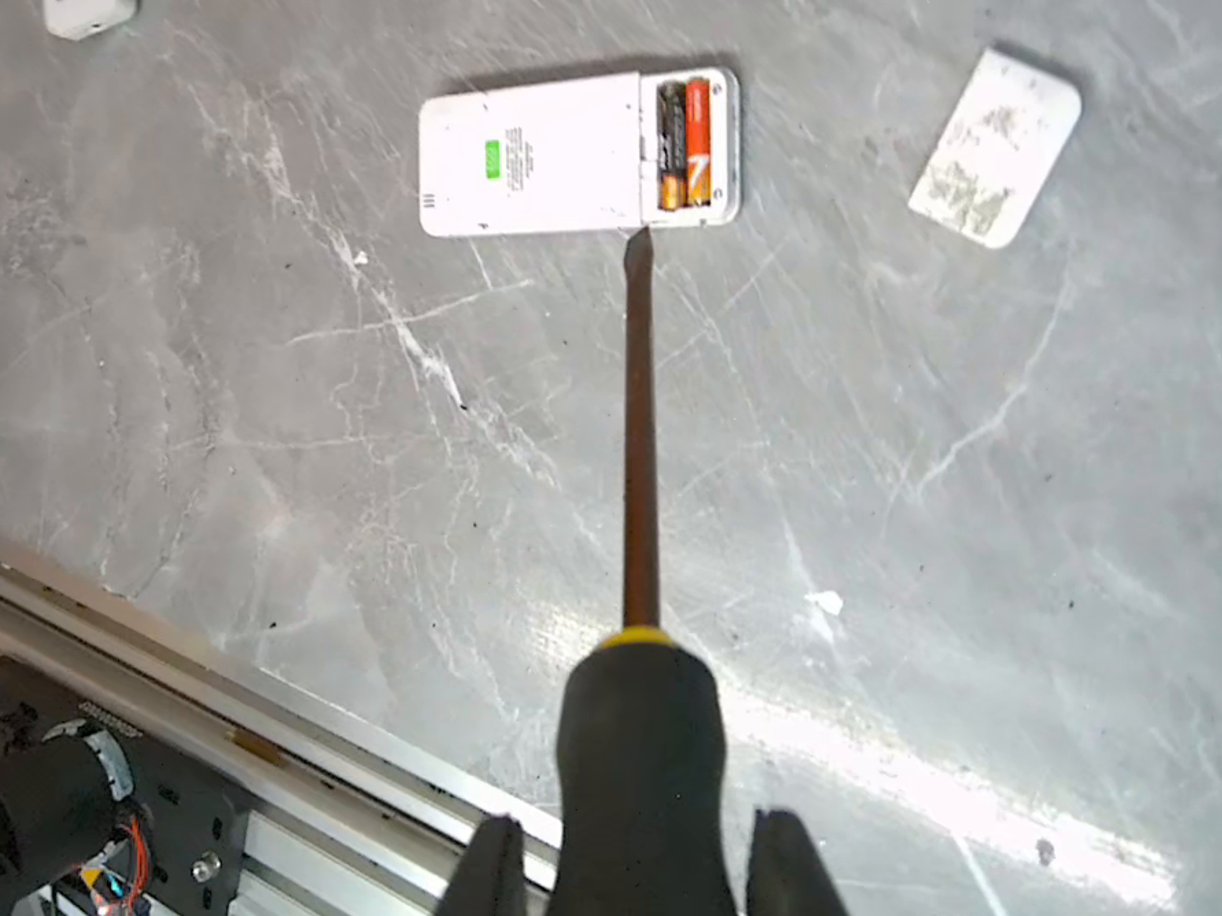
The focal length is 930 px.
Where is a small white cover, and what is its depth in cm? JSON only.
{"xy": [997, 148], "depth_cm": 30.8}
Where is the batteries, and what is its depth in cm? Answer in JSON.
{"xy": [685, 141], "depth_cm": 35.0}
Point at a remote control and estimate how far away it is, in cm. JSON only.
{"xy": [534, 155], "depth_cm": 37.1}
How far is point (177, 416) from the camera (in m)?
0.477
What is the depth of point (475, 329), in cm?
40.4
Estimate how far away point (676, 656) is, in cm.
9.9
